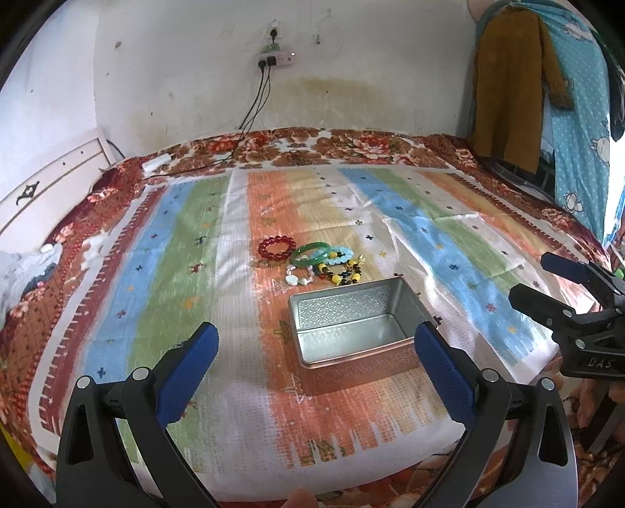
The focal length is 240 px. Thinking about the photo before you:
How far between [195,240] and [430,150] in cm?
113.7

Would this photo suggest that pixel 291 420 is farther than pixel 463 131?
No

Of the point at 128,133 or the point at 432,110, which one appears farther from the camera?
the point at 432,110

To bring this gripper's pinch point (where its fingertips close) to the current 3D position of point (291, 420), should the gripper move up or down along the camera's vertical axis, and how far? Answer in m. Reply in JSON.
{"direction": "down", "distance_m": 0.126}

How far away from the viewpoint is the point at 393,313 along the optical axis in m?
0.31

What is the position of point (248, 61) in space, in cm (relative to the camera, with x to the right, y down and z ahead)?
(-30.4, -88.1, 77.6)

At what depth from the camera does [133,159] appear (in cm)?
82.0

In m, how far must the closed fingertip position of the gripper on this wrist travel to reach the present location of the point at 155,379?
0.09

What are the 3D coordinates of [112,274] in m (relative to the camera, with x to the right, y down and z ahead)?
(-0.406, 0.033, 0.349)

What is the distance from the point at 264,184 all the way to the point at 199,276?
0.40 m

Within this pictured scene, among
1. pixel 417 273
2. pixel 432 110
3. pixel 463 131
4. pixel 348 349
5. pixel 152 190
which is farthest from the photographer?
pixel 463 131

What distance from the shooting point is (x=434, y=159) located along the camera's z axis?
1010 millimetres

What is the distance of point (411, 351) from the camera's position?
0.710 ft

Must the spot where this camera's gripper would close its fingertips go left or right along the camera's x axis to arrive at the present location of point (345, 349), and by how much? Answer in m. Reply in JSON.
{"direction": "right", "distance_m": 0.035}

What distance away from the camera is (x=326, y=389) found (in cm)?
21.9

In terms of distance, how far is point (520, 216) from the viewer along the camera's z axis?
0.63 m

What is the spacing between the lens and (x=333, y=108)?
1008 millimetres

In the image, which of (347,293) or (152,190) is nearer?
(347,293)

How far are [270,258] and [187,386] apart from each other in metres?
0.35

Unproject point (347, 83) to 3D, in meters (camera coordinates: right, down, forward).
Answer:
(0.148, -0.847, 0.935)

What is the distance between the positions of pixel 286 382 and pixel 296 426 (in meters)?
0.05

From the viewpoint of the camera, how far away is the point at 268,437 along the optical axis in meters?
0.18

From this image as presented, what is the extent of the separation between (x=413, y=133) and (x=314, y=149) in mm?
641

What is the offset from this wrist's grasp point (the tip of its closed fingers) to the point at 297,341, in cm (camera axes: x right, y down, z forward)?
(-1.7, 4.2, 8.0)

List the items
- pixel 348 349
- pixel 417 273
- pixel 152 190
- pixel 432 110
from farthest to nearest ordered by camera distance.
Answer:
1. pixel 432 110
2. pixel 152 190
3. pixel 417 273
4. pixel 348 349

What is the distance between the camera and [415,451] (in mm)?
165

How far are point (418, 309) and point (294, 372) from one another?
155 millimetres
